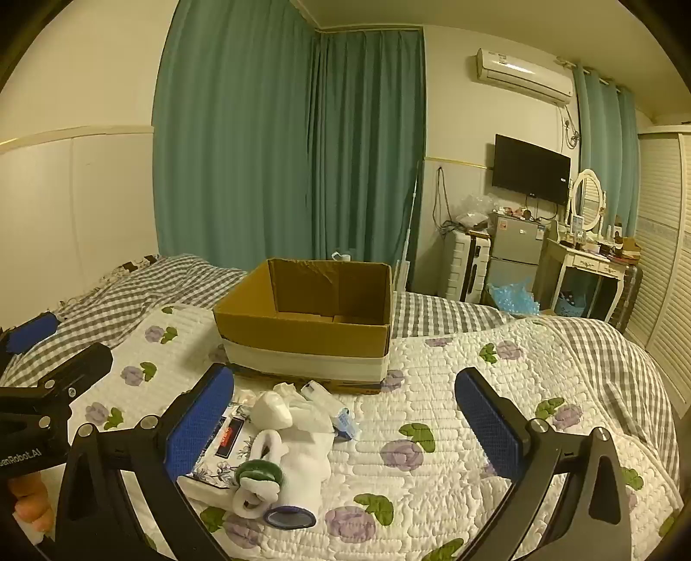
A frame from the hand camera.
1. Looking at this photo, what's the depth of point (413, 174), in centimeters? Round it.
It's 199 centimeters away.
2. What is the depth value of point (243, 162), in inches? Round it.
Close to 48 inches.
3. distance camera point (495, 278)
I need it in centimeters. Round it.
I'd estimate 164 centimeters.
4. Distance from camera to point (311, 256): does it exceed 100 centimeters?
yes
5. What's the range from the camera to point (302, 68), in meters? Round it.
Around 1.50 meters.
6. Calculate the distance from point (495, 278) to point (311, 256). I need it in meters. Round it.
They're about 1.54 meters apart.
